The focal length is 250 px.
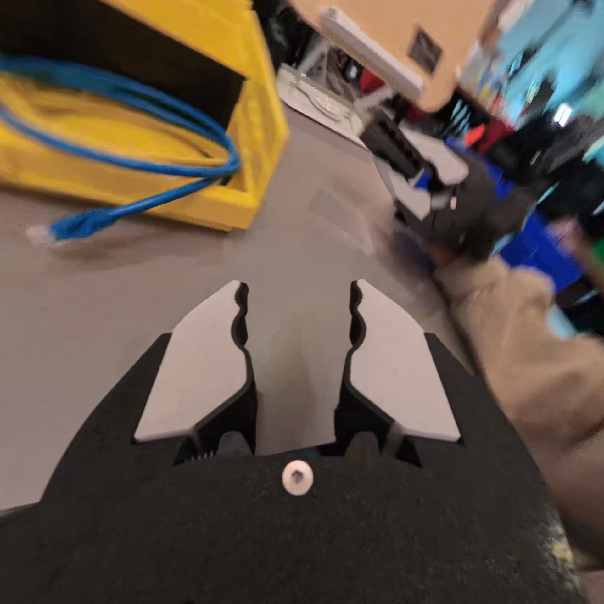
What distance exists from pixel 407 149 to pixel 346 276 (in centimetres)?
16.0

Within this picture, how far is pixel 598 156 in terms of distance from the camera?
1.765 metres

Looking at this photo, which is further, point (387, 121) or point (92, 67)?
point (387, 121)

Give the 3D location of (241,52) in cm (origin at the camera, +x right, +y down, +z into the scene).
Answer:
(-7.1, -29.1, 29.5)

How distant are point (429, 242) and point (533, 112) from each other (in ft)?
14.410

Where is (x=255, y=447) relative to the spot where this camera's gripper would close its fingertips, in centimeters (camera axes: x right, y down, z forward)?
(-2.8, 10.1, 1.5)

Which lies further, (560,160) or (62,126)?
(560,160)

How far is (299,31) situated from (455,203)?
7.033ft

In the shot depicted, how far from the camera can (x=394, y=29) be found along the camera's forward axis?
15.54 inches

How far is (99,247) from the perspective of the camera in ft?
0.566

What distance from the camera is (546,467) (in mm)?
299

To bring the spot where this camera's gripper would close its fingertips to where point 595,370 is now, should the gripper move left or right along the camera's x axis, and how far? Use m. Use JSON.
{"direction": "right", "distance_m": 0.336}

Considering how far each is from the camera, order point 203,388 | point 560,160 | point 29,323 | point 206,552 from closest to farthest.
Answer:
1. point 206,552
2. point 203,388
3. point 29,323
4. point 560,160

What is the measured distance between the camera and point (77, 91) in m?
0.223

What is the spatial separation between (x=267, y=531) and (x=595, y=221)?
257.4 centimetres

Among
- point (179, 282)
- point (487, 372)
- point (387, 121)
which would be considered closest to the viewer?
point (179, 282)

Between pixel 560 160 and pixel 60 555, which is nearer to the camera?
pixel 60 555

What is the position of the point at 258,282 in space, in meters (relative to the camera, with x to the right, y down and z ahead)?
(-0.038, -0.017, 0.223)

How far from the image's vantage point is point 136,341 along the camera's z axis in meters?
0.155

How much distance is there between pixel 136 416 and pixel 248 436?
10.8cm

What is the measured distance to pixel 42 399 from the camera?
12.3 cm

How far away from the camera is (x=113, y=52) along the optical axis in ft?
0.702

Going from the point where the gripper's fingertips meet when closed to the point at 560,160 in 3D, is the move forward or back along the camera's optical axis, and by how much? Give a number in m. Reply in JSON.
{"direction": "forward", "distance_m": 1.343}

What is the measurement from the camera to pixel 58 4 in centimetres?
18.7

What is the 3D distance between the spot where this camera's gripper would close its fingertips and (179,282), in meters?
0.101

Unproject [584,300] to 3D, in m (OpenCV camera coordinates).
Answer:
(1.640, -0.008, 1.474)

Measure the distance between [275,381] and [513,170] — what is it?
11.599 ft
